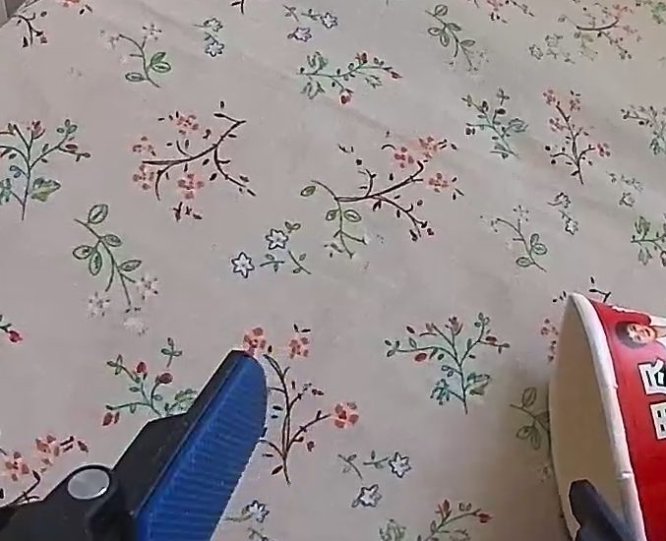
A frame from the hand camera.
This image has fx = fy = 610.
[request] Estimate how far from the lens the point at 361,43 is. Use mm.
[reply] 295 mm
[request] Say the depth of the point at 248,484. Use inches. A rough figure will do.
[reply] 9 in
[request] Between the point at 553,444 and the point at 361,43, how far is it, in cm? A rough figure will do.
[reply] 22 cm
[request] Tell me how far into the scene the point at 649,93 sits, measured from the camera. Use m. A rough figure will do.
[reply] 0.35 m
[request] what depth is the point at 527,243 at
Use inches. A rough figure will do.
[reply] 11 in
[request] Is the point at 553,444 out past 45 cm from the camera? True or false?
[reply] false
